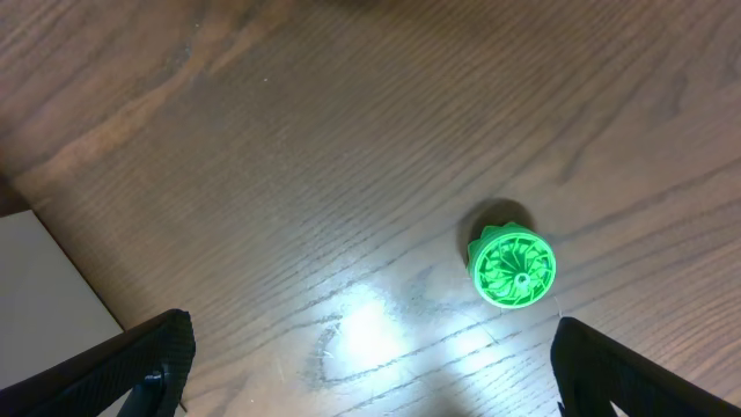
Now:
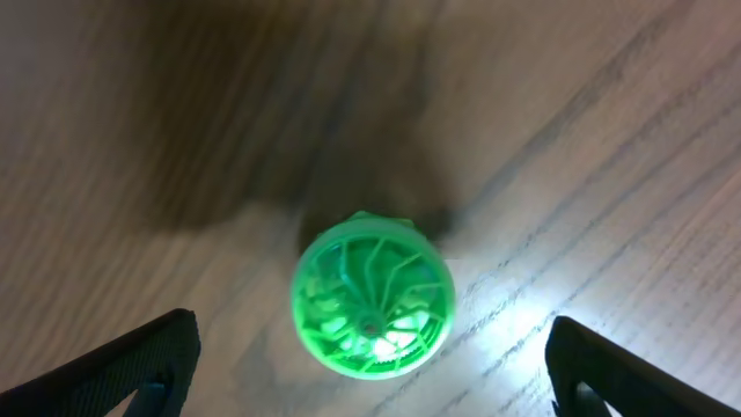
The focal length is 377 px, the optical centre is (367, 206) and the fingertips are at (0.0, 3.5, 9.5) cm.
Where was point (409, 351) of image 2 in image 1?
[536, 289]
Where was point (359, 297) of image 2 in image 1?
[513, 267]
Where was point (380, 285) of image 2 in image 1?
[522, 260]
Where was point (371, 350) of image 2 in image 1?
[514, 290]
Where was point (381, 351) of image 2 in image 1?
[523, 292]
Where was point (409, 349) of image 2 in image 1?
[536, 288]
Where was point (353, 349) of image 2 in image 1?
[509, 294]
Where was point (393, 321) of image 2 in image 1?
[529, 276]
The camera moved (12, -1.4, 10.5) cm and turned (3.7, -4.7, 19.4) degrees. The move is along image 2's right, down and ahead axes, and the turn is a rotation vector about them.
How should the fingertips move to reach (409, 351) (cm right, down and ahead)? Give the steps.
Match in image 1: (536, 289)
Lens distortion: small
Without the rotation = (536, 289) rotated by (-3.7, 4.7, -19.4) degrees = (600, 249)
Parallax in x = 600 - 409 = 191 px
Pixels from centre = 600 - 367 = 233 px
Depth = (focal length * move right - pixels from centre * move ahead) / parallax = (377 * 12 - 233 * 10.5) / 191 = (4524 - 2446.5) / 191 = 2077.5 / 191 = 10.9 cm
Right of the camera = (x - centre x) * depth / focal length = (409 - 367) * 10.9 / 377 = 1.2 cm
Down from the camera = (y - centre y) * depth / focal length = (351 - 206) * 10.9 / 377 = 4.2 cm
From the fingertips = (right, down, depth) - fingertips = (1.2, 4.2, 10.9) - (0.0, 3.5, 9.5) = (1.2, 0.7, 1.4) cm
Between the fingers? maybe
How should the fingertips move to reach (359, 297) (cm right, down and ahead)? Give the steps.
Match in image 1: (513, 267)
Lens distortion: small
Without the rotation = (513, 267) rotated by (-3.7, 4.7, -19.4) degrees = (568, 235)
Parallax in x = 568 - 359 = 209 px
Pixels from centre = 568 - 367 = 201 px
Depth = (focal length * move right - pixels from centre * move ahead) / parallax = (377 * 12 - 201 * 10.5) / 209 = (4524 - 2110.5) / 209 = 2413.5 / 209 = 11.5 cm
Right of the camera = (x - centre x) * depth / focal length = (359 - 367) * 11.5 / 377 = -0.2 cm
Down from the camera = (y - centre y) * depth / focal length = (297 - 206) * 11.5 / 377 = 2.8 cm
From the fingertips = (right, down, depth) - fingertips = (-0.2, 2.8, 11.5) - (0.0, 3.5, 9.5) = (-0.2, -0.7, 2.0) cm
Between the fingers? no
